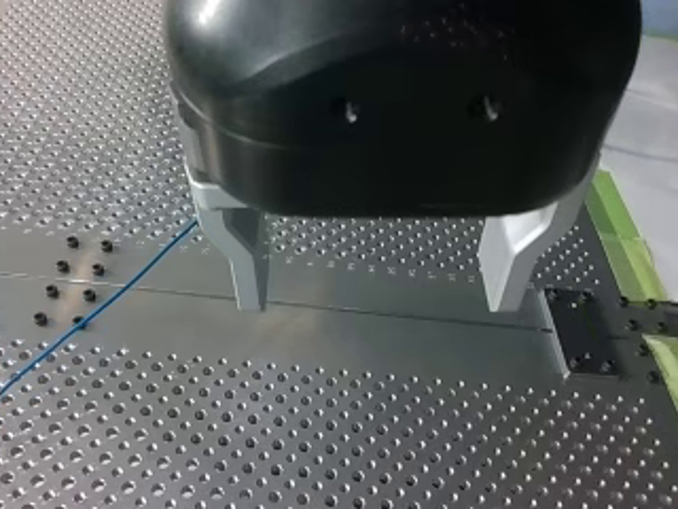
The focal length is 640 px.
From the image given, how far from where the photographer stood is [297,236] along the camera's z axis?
637 mm

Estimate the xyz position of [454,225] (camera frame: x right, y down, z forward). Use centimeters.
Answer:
(12.2, -3.0, 68.6)

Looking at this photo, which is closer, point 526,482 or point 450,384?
point 526,482

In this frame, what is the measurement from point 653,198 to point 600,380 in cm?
31.5

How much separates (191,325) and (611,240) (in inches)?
18.09

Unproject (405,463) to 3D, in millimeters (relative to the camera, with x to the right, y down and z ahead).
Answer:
(50, 157, 481)

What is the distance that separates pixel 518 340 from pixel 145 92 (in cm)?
51.1

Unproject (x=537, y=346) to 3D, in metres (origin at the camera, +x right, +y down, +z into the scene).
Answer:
(0.179, 0.083, 0.583)

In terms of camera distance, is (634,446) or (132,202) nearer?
(634,446)

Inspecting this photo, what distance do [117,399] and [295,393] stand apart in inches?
5.31

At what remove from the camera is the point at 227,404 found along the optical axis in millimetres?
491

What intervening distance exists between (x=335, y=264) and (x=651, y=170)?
46.8 centimetres

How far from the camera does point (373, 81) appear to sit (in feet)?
0.316

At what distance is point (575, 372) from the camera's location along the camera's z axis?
56.4cm

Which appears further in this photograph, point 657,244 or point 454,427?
point 657,244

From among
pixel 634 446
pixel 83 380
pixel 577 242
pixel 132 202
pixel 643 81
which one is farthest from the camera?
pixel 643 81

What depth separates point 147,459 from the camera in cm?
44.9

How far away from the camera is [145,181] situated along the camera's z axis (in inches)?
25.94

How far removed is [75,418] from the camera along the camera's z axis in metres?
0.468

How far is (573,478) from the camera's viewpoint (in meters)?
0.495

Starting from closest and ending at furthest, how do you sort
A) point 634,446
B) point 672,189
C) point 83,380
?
1. point 83,380
2. point 634,446
3. point 672,189

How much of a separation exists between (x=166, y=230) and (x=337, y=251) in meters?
0.166

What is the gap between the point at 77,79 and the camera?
0.767 metres
